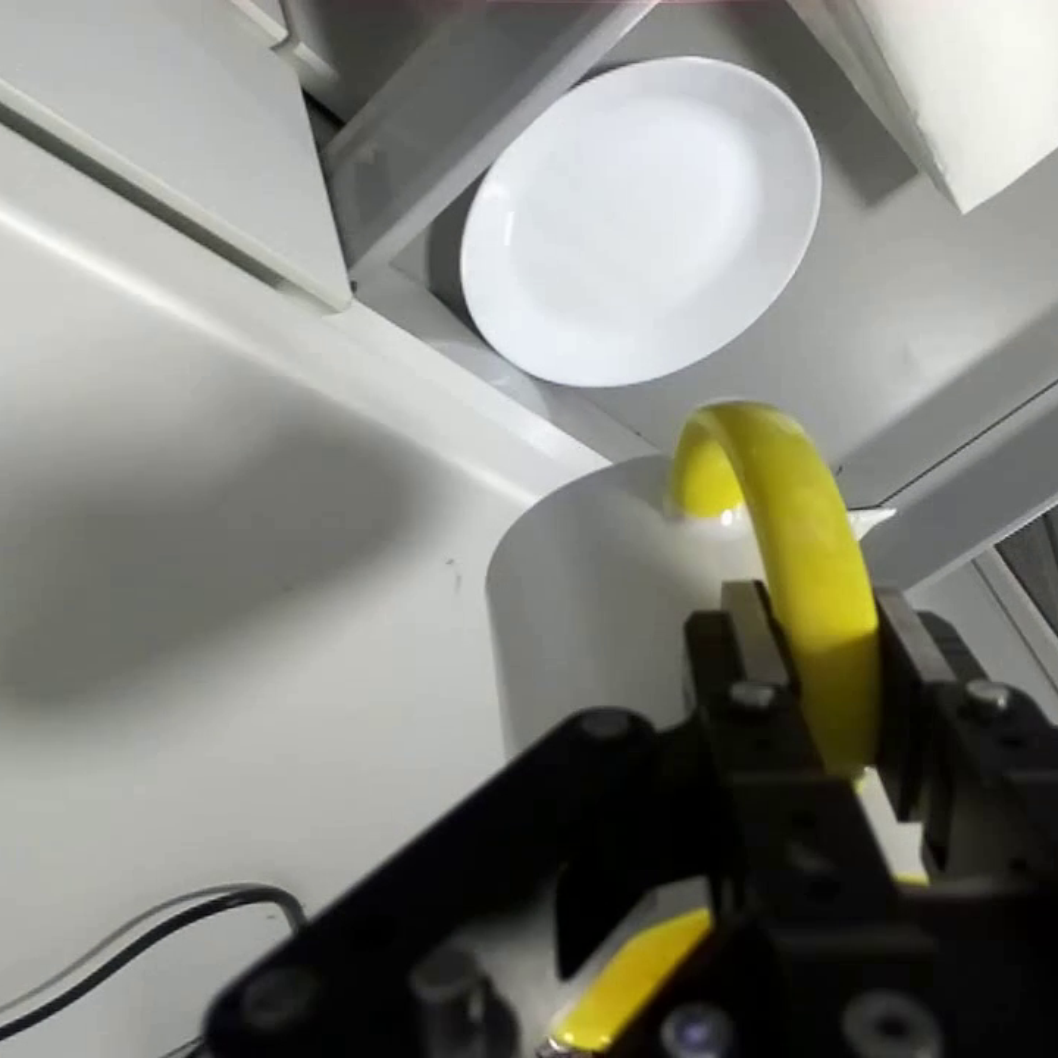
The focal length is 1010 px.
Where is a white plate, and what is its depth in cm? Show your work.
Position in the image: (644, 207)
Edges: (507, 358), (776, 89)
Apparent span = √((776 - 507)² + (358 - 89)²) = 380 px
Physical span ≈ 18.4 cm
Depth = focal length · physical span / apparent span = 1010 · 18.4 / 380 = 48.9 cm
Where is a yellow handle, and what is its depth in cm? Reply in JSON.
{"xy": [748, 457], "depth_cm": 16.6}
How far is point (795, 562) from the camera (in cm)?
15.2
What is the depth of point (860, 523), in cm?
79.0
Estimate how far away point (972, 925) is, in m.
0.089
